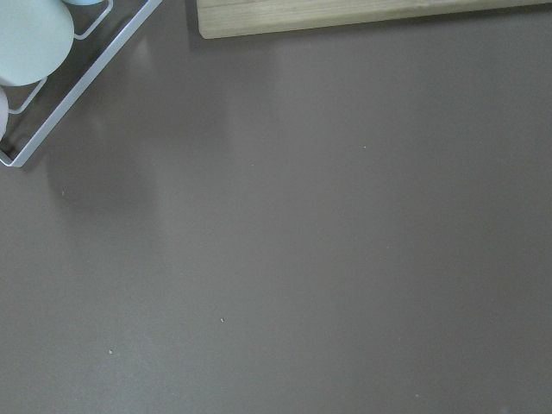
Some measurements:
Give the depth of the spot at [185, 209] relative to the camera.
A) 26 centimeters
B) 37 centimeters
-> B
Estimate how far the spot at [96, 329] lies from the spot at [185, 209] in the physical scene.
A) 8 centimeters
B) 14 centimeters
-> B
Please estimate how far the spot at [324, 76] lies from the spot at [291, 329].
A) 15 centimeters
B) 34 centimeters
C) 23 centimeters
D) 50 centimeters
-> C
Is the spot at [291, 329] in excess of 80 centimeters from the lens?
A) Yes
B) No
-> B
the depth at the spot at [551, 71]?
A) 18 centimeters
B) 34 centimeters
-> B
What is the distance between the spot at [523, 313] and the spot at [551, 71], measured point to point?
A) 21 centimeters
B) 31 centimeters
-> A
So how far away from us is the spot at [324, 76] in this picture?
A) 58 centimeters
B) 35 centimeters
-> B
